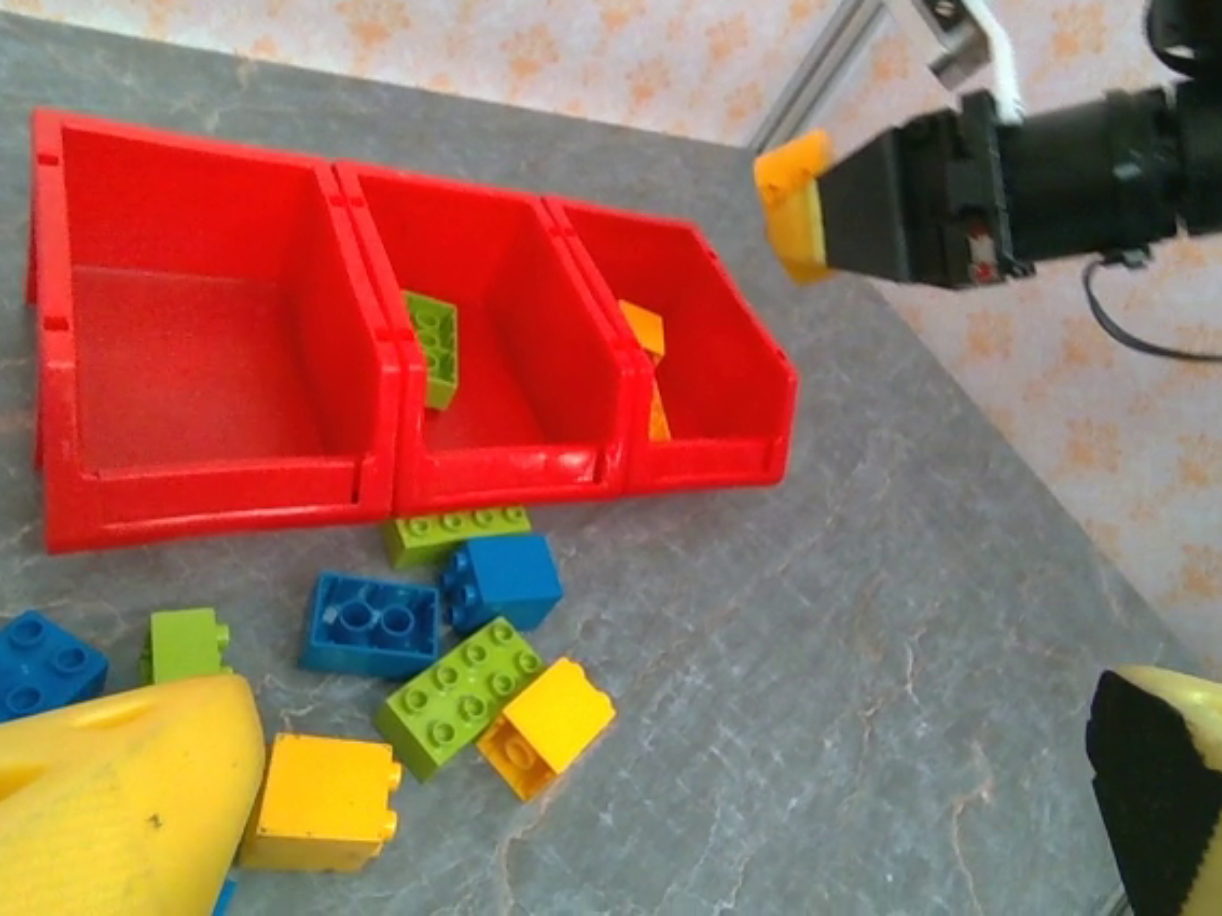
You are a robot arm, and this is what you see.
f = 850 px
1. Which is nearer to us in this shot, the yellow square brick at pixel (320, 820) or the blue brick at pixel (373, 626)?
the yellow square brick
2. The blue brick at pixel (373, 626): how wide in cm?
4.9 cm
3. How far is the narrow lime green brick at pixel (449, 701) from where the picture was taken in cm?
32.4 cm
